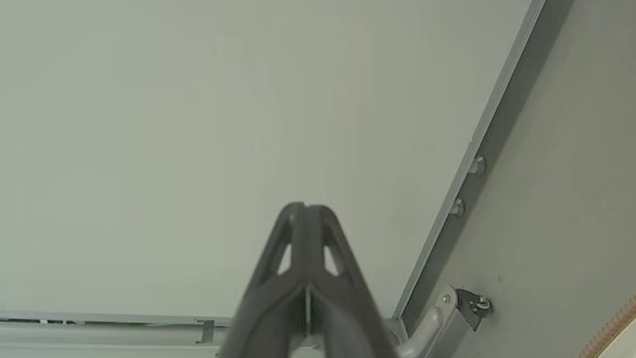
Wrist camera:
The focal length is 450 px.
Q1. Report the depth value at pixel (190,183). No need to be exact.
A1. 73 centimetres

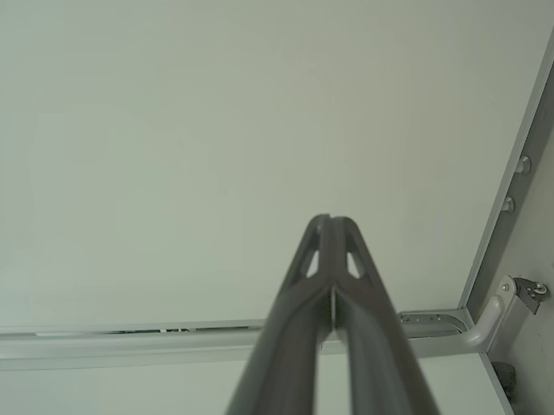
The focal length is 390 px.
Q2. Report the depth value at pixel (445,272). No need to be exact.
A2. 85 centimetres

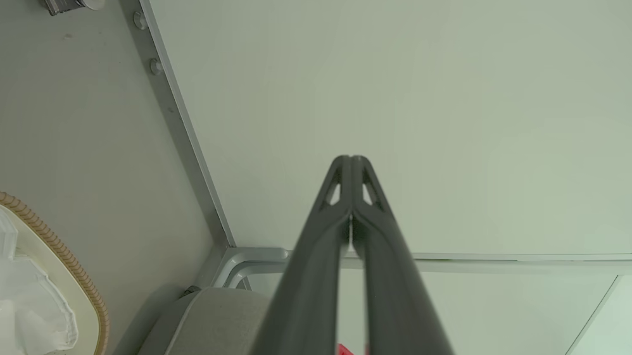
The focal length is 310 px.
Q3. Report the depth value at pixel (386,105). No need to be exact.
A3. 62 centimetres

